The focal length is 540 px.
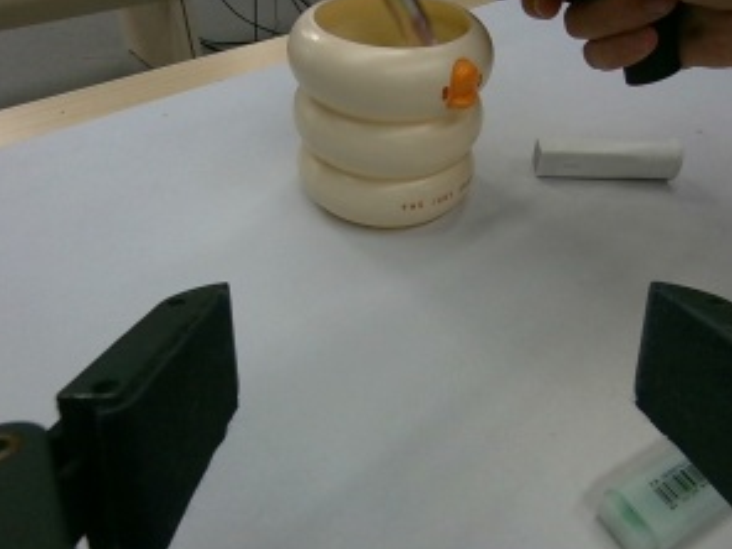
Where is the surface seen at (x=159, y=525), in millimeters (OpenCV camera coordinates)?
(-27, 33, 72)

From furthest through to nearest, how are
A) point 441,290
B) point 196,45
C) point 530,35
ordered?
1. point 196,45
2. point 530,35
3. point 441,290

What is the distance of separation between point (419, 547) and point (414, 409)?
0.054m

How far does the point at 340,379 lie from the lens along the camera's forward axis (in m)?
0.230

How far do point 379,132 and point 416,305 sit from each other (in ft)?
0.278

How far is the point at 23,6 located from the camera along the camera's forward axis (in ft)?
4.347

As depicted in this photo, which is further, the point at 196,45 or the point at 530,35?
the point at 196,45

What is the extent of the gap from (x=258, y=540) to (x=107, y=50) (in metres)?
2.297

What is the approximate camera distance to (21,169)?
1.105 feet

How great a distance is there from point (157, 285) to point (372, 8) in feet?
0.605

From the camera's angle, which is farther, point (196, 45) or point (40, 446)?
point (196, 45)

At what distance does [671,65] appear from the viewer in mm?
234

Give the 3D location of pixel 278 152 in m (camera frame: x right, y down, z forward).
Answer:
(-0.057, -0.081, 0.357)

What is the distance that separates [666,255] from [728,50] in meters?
0.109

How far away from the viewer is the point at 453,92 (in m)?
0.241

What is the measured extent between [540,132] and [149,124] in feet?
0.905

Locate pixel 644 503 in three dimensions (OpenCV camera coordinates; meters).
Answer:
(0.094, 0.077, 0.175)

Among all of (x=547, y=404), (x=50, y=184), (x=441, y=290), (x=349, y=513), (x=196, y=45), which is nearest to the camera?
(x=349, y=513)

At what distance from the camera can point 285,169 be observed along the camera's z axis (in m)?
0.343

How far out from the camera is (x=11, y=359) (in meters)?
0.235

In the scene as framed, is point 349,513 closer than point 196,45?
Yes

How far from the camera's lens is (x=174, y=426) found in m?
0.075

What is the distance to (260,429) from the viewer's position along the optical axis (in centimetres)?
21.3
